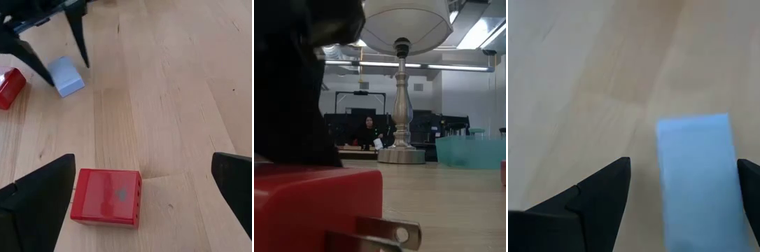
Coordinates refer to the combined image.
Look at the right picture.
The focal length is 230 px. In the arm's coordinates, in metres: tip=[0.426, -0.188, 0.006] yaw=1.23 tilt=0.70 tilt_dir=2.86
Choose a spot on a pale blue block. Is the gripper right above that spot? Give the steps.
Pale blue block: at (700, 174)
Going straight down, the gripper lands at: (682, 167)
Error right in the picture: about 0.008 m
Error up in the picture: about -0.004 m
Picture right, in the arm's axes = (cos(yaw), sin(yaw)) = (cos(1.23), sin(1.23)) = (0.334, 0.942)
Picture up, in the arm's axes = (-sin(yaw), cos(yaw)) = (-0.942, 0.334)
Move = error right * picture right + error up * picture up = 0.008 * (0.334, 0.942) + (-0.004) * (-0.942, 0.334) = (0.006, 0.006) m
Target = tip + move = (0.426, -0.188) + (0.006, 0.006) = (0.432, -0.182) m
Distance to move = sqrt(0.006^2 + 0.006^2) = 0.008 m
Lined up (within 0.02 m)? 0.008 < 0.02, so yes
